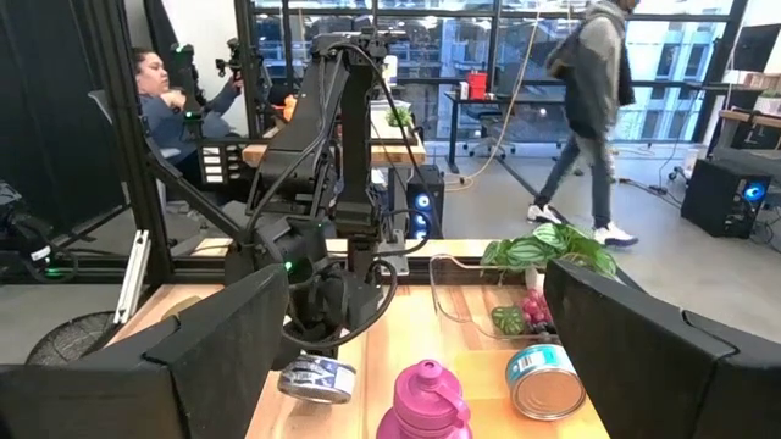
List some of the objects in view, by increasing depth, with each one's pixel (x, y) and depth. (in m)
1. pink water bottle: [428, 403]; 0.254 m
2. silver tin can: [543, 383]; 0.427 m
3. red grape bunch: [536, 311]; 0.571 m
4. green leafy plant: [548, 242]; 0.612 m
5. small potted plant: [530, 254]; 0.615 m
6. clear plastic container: [464, 296]; 0.684 m
7. black computer tower: [426, 190]; 2.231 m
8. black computer tower: [723, 198]; 2.871 m
9. small potted plant: [769, 101]; 2.904 m
10. red container: [476, 82]; 3.947 m
11. black office chair: [486, 115]; 4.434 m

